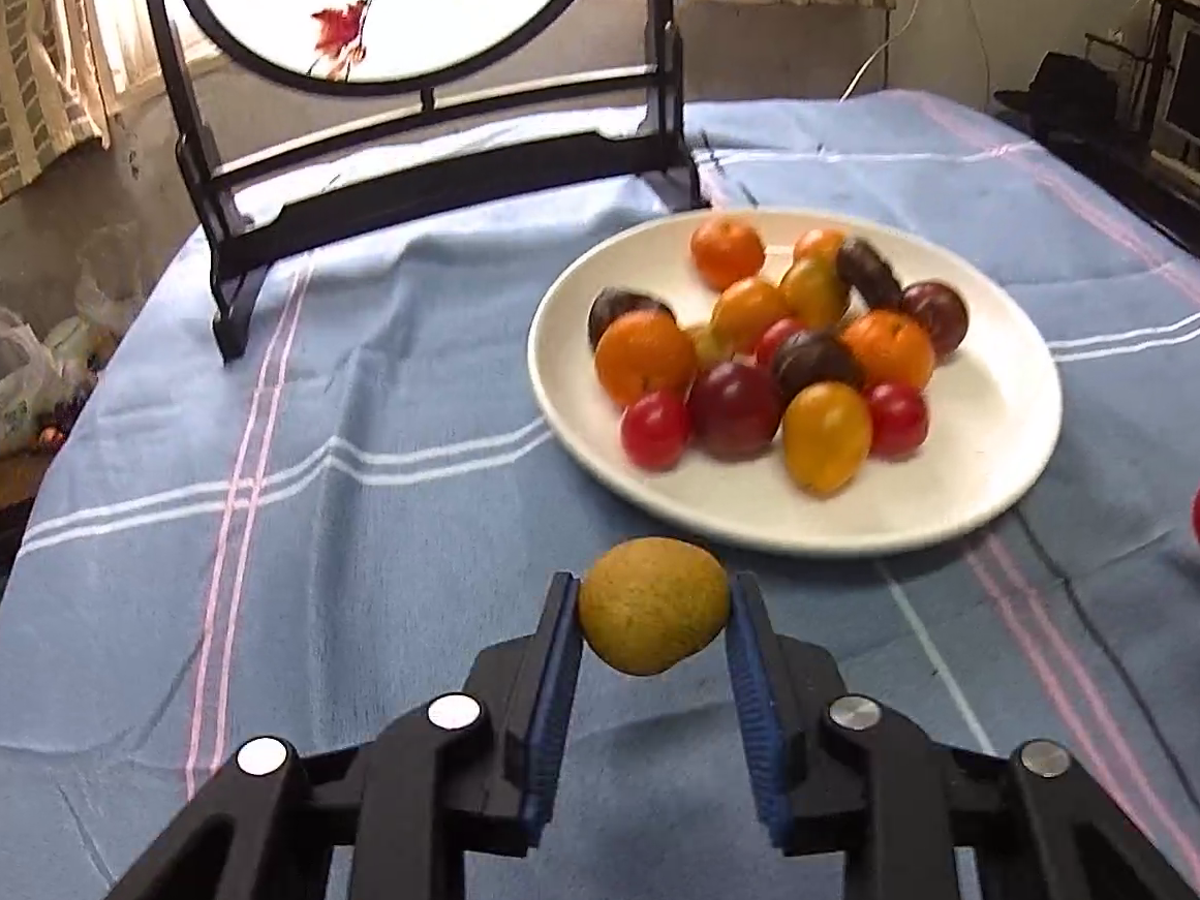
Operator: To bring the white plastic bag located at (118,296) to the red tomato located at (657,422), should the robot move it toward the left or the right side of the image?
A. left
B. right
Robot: B
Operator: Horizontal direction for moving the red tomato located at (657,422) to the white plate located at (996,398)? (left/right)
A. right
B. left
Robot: A
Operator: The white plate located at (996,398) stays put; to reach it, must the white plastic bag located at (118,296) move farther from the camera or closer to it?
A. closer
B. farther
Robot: A
